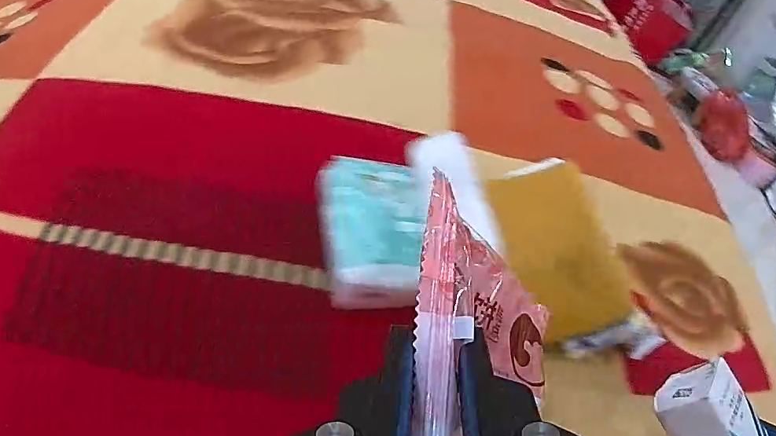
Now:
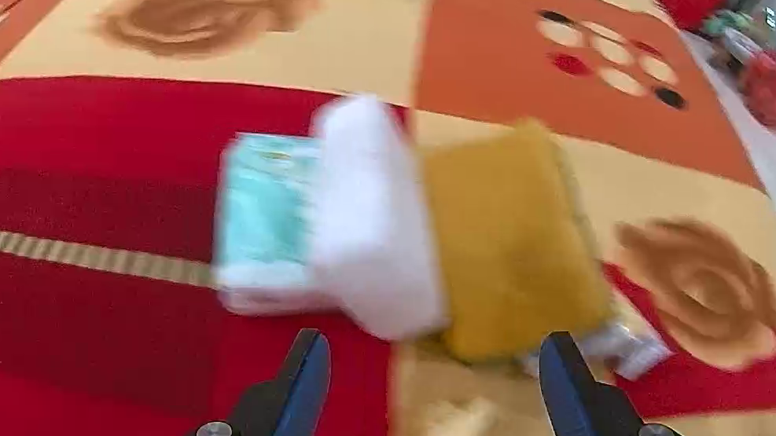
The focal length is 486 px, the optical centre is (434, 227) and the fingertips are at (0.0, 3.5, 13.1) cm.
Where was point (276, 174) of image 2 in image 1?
[374, 193]
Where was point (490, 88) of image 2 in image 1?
[511, 128]
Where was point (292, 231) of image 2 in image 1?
[395, 240]
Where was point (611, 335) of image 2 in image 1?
[625, 328]
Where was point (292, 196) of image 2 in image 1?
[389, 212]
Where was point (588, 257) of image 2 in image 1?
[619, 270]
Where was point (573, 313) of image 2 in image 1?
[612, 308]
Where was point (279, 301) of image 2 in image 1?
[386, 297]
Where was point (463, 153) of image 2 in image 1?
[516, 184]
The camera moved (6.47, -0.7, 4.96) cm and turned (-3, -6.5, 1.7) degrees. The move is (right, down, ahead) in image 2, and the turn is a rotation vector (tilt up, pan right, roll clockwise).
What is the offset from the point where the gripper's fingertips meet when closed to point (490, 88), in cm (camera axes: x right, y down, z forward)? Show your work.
Same point in image 1: (511, 128)
Lens distortion: small
Corrected for the turn = (511, 128) rotated by (3, 6.5, -1.7) degrees = (567, 95)
Shift in x = 567 - 490 = 77 px
Pixels from centre = 567 - 434 = 133 px
Depth = (focal length * move right - pixels from centre * move ahead) / shift = (486 * 6.47 - 133 * 4.96) / 77 = (3144.42 - 659.68) / 77 = 2484.74 / 77 = 32.3 cm
Right of the camera ≈ 3.8 cm
Down from the camera ≈ -9.5 cm
From the fingertips = (right, down, depth) - fingertips = (3.8, -9.5, 32.3) - (0.0, 3.5, 13.1) = (3.8, -13.0, 19.2) cm
Would closing now pinch that exact spot? no
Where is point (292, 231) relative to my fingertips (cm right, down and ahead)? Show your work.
Same point in image 1: (395, 240)
Lens distortion: small
Corrected for the turn = (395, 240) rotated by (3, 6.5, -1.7) degrees = (450, 215)
Shift in x = 450 - 292 = 158 px
Pixels from centre = 450 - 434 = 16 px
Depth = (focal length * move right - pixels from centre * move ahead) / shift = (486 * 6.47 - 16 * 4.96) / 158 = (3144.42 - 79.36) / 158 = 3065.06 / 158 = 19.4 cm
Right of the camera ≈ -5.9 cm
Down from the camera ≈ 0.2 cm
From the fingertips = (right, down, depth) - fingertips = (-5.9, 0.2, 19.4) - (0.0, 3.5, 13.1) = (-5.9, -3.3, 6.3) cm
Would closing now pinch that exact spot? no
